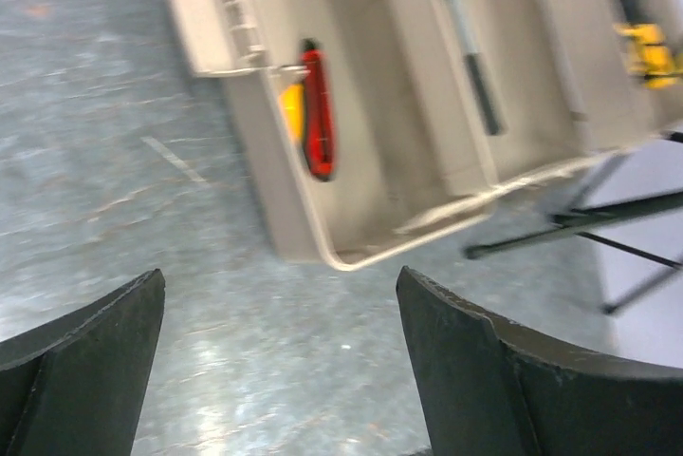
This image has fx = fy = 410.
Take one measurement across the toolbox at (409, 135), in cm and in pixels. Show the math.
Physical size: about 34.7 cm
Edges: (239, 135), (645, 135)
Size in the image = 645 - 239 = 406 px
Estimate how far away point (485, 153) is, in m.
0.331
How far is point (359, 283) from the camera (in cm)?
45.3
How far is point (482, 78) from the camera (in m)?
0.393
